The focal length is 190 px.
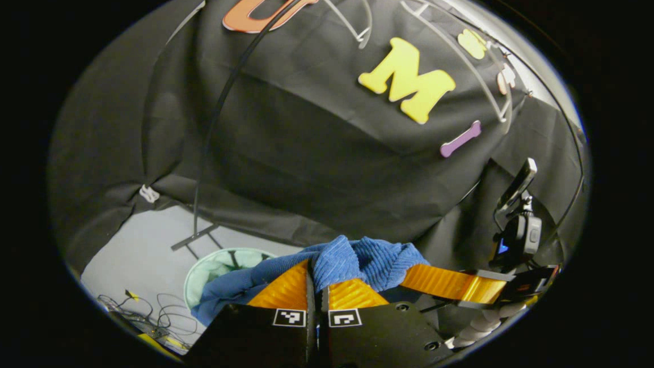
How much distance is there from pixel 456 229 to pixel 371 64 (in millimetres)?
1053

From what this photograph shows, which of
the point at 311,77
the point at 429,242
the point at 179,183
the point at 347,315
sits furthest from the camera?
the point at 429,242

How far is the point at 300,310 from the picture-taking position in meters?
0.065

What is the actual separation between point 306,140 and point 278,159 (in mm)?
146

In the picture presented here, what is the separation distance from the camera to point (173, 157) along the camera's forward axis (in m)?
0.628

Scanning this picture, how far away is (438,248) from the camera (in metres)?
0.910

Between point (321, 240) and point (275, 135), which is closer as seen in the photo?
point (275, 135)

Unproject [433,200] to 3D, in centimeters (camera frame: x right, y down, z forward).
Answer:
(54.8, 9.5, 81.9)

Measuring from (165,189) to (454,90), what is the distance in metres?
1.473

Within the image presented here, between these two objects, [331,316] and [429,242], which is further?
[429,242]

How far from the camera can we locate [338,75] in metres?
0.491

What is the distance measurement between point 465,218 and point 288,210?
39.55 inches

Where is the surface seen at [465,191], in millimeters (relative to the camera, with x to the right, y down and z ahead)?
(740, 47, 756)

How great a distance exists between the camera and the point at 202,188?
30.34 inches

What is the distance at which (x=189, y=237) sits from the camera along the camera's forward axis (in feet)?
2.281

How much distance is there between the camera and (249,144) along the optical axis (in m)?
0.636

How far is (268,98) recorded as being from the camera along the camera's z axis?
524 millimetres
